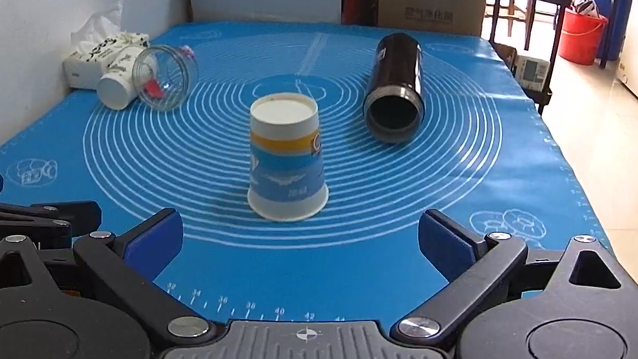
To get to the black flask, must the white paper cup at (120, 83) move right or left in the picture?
right
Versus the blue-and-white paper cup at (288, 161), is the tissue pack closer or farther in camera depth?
farther
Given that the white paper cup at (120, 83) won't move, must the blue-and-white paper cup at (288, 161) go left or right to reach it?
left
